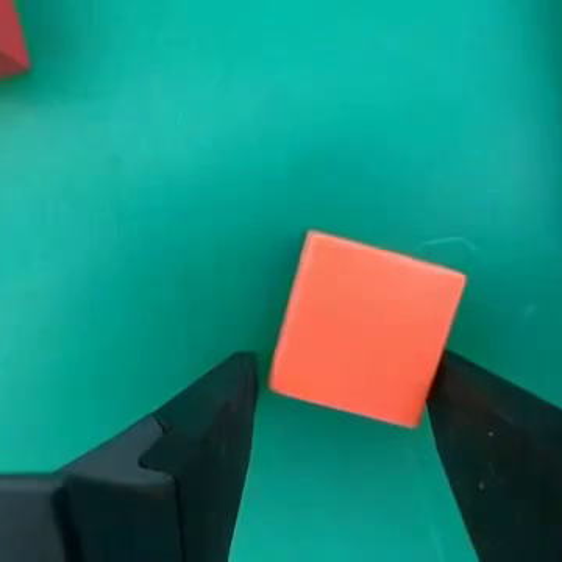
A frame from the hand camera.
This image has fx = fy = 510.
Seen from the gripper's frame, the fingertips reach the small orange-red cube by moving 0.1 inches to the right, 0.7 inches up and 0.6 inches back.
